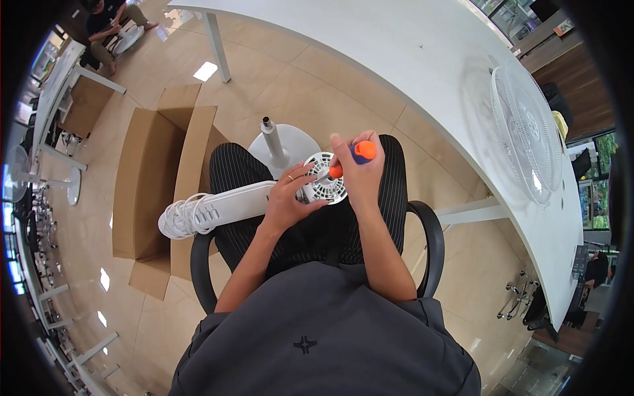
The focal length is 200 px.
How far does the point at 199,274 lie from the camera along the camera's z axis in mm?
398

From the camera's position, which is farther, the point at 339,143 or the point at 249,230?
the point at 249,230

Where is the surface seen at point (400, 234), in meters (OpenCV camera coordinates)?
(0.215, 0.089, 0.474)

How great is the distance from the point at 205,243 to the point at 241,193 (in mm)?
158

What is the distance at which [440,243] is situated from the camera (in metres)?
0.43

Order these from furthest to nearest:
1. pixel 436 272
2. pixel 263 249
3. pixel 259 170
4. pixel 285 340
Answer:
1. pixel 259 170
2. pixel 436 272
3. pixel 263 249
4. pixel 285 340

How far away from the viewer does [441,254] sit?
0.43 m

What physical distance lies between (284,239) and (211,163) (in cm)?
29.3

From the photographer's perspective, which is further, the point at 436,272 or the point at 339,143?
the point at 436,272

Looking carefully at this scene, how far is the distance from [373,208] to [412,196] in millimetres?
979

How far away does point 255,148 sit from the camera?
1088 millimetres

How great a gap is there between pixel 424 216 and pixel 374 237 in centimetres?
23.9

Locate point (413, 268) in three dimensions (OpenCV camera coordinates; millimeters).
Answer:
(618, 430, 1107)

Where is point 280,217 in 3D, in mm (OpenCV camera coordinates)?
(-62, 34, 371)

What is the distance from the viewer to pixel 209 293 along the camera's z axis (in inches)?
15.49

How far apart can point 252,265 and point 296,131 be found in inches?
35.79

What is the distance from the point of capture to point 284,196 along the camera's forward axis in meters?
0.37

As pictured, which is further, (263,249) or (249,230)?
(249,230)

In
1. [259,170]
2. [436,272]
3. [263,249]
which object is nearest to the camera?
[263,249]

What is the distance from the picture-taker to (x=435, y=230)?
0.44 meters

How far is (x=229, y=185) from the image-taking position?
0.48 m

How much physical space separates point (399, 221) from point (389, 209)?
45 millimetres

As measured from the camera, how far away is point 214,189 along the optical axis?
48.0 cm
